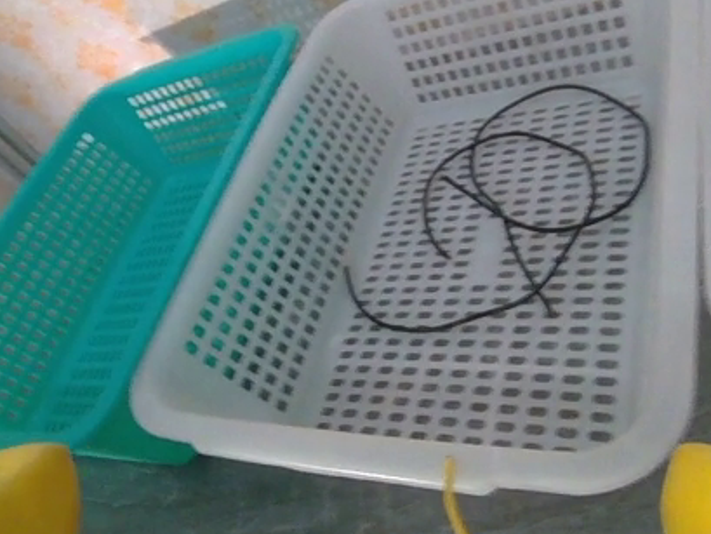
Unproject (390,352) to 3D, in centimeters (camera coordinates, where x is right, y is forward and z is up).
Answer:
(2.1, 41.5, -5.1)

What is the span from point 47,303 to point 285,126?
0.273m

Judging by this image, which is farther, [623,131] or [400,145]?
[400,145]

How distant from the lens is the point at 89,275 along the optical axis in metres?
0.605

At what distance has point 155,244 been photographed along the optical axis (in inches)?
24.29

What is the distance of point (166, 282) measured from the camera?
0.381m

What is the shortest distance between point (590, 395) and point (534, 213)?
13.0cm

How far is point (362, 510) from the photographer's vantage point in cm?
37.1

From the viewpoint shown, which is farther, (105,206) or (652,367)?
(105,206)

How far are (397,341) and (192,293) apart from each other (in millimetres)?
127

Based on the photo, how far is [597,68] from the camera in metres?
0.455

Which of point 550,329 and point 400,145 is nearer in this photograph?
point 550,329

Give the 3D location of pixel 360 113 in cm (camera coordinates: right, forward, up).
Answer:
(0.4, 50.8, 11.6)

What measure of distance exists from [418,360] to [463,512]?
89mm

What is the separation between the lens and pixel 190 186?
25.45 inches

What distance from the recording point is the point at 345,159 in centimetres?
48.7

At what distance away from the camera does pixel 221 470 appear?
43.3 cm

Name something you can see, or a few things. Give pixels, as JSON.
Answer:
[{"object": "black cable", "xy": [534, 211]}]
